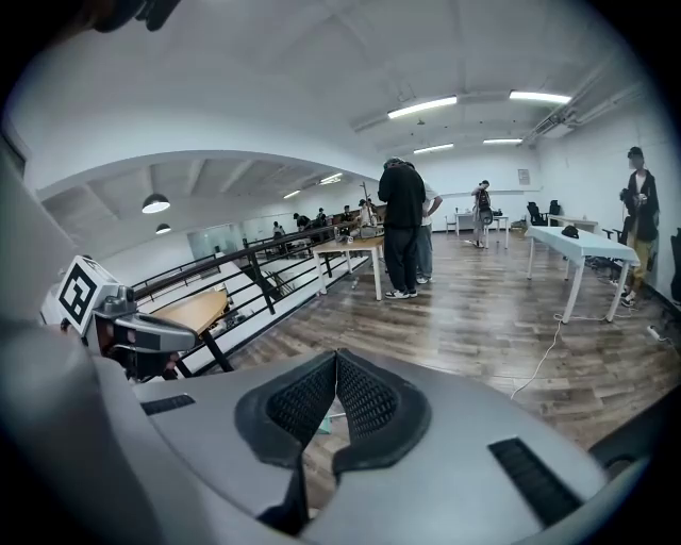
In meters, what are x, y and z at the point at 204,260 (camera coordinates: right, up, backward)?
(-5.544, 0.384, -5.558)

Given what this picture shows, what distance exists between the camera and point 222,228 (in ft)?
19.513

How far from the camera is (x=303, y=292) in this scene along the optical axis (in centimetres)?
258.9

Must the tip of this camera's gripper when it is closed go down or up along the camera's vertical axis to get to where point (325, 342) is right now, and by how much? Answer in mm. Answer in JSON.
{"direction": "down", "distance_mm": 659}

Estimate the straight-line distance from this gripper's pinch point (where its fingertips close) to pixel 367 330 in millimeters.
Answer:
1578

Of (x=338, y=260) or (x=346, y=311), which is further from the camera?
(x=338, y=260)

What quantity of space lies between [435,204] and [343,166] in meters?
2.349

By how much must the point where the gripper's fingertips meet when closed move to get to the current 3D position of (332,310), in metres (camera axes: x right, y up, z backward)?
(-0.068, -0.481, -1.953)

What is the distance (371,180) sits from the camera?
15.438 feet

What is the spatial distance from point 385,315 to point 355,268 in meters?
1.930

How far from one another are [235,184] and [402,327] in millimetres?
7414

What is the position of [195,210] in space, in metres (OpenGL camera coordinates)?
(-5.666, 2.352, -4.908)

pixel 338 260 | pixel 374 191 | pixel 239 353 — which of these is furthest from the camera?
pixel 374 191

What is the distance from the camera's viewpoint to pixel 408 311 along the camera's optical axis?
5.604 ft

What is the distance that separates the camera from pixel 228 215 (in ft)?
19.280

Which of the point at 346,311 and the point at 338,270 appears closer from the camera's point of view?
the point at 346,311

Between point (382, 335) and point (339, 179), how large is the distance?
668.2cm

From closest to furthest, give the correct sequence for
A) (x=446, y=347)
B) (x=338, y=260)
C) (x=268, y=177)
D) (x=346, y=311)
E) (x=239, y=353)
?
(x=446, y=347) → (x=239, y=353) → (x=346, y=311) → (x=338, y=260) → (x=268, y=177)

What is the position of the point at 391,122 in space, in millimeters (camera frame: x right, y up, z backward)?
(1470, 4081, -3429)

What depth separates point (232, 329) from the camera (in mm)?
1659

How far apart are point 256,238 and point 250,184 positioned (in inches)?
92.74

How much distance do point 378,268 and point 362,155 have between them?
384.2cm

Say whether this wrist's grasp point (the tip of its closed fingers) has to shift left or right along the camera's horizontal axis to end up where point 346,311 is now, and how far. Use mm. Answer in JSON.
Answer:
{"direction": "right", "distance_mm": 108}

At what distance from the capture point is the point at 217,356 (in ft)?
3.308

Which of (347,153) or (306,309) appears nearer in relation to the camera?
(306,309)

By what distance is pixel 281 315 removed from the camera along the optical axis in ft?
6.585

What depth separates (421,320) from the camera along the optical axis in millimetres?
1500
